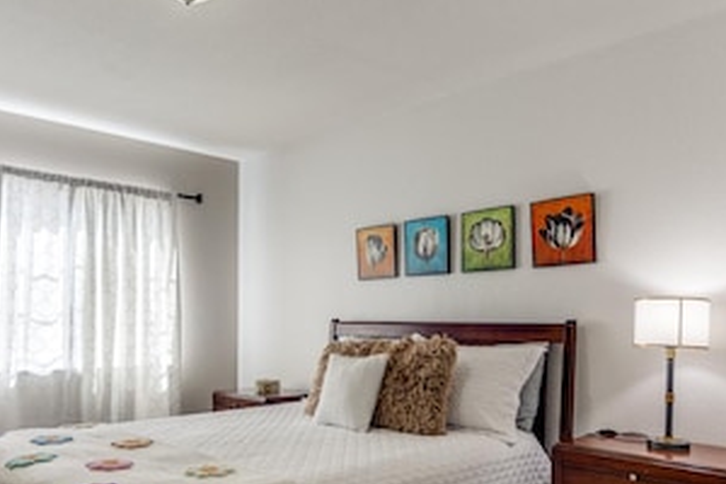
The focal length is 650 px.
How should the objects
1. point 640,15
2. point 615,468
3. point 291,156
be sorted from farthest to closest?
point 291,156 → point 640,15 → point 615,468

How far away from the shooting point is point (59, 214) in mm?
4134

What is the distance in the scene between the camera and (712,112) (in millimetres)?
2840

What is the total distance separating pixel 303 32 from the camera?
3082 mm

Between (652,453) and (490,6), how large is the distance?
1.89m

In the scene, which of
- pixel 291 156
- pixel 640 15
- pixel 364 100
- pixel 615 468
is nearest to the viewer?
pixel 615 468

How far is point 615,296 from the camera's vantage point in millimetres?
3037

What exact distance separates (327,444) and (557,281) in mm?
1442

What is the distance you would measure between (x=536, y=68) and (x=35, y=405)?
138 inches

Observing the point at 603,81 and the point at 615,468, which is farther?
the point at 603,81

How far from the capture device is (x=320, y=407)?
3.10 m

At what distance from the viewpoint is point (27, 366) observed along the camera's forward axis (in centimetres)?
391

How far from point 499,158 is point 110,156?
8.51 feet

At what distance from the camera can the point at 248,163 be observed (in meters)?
5.27

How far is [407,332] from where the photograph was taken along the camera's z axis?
3.79m

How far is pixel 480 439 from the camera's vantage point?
2762 millimetres

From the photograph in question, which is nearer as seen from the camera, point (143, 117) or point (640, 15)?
point (640, 15)

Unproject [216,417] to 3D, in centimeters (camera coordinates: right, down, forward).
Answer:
(-75, 91, 322)

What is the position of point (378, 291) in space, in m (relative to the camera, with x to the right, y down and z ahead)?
(0.09, 0.33, 4.12)

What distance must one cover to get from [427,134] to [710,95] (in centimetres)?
154

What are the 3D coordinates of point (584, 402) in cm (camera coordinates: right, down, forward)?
(105, 78, 306)

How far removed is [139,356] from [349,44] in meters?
2.54

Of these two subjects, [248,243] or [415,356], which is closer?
[415,356]
